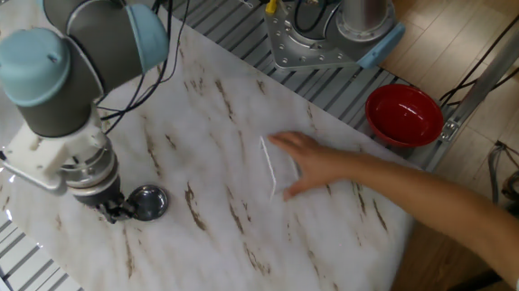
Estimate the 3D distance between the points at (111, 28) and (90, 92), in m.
0.076
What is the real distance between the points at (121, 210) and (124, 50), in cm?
29.2
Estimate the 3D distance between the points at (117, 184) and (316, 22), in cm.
58.4
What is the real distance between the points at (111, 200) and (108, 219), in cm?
10.2
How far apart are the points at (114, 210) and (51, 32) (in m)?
0.350
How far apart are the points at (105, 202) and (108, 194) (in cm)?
4.1
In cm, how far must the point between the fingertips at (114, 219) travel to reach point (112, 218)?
2.3
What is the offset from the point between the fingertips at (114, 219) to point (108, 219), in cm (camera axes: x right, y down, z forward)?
-0.3, -0.3, -2.3
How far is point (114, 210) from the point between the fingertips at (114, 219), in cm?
5.4
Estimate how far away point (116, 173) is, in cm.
63.2
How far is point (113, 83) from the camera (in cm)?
48.7
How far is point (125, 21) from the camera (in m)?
0.479
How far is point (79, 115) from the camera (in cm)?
48.7
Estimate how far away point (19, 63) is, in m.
0.413
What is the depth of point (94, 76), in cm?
46.7
